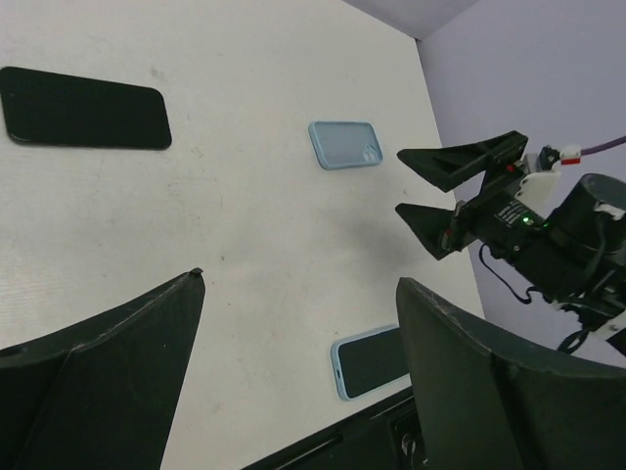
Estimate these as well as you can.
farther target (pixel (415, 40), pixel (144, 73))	pixel (415, 40)
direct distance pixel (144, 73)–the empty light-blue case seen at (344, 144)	0.312 m
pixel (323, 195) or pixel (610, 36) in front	pixel (323, 195)
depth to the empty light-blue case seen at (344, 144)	0.622 m
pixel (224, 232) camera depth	0.448 m
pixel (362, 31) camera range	0.740 m
